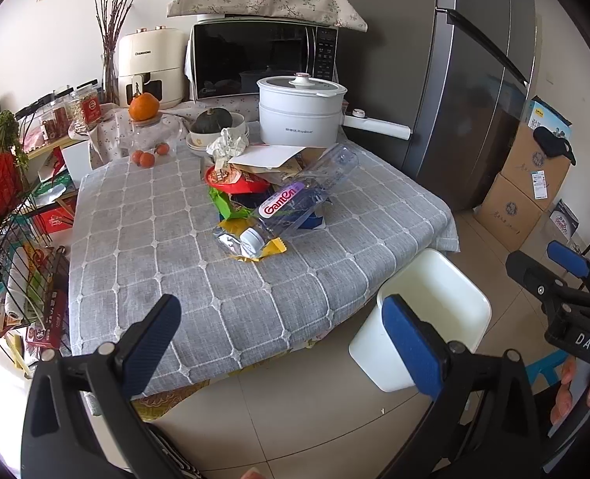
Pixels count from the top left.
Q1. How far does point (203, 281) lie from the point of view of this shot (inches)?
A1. 12.0in

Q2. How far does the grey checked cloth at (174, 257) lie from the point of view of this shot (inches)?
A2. 12.9in

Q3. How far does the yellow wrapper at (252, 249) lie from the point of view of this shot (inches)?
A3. 12.0in

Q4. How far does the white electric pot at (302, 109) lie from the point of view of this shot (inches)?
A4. 19.1in

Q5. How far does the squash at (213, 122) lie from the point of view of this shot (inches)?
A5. 20.1in

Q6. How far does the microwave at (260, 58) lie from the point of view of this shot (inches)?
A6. 21.5in

